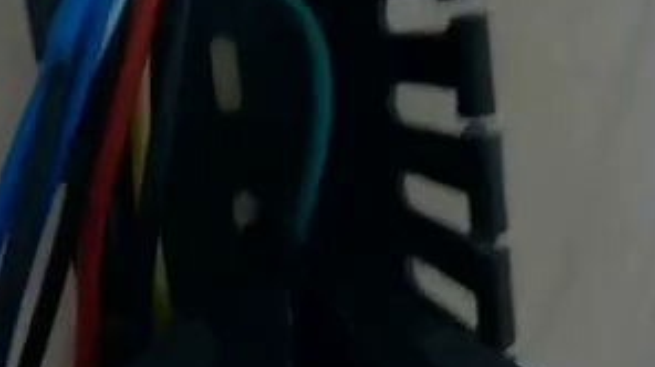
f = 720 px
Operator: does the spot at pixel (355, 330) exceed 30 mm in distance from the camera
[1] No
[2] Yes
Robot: 2
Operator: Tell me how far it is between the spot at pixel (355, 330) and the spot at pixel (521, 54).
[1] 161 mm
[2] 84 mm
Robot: 2
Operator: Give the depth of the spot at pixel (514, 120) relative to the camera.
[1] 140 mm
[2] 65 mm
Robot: 1
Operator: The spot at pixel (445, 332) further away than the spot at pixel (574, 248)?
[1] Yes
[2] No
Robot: 2
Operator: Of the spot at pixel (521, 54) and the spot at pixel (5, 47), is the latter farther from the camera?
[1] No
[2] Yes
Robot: 1
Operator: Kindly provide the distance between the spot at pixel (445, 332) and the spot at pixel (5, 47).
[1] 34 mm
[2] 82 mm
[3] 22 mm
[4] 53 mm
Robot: 2
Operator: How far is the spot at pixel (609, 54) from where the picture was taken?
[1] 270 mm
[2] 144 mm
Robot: 2
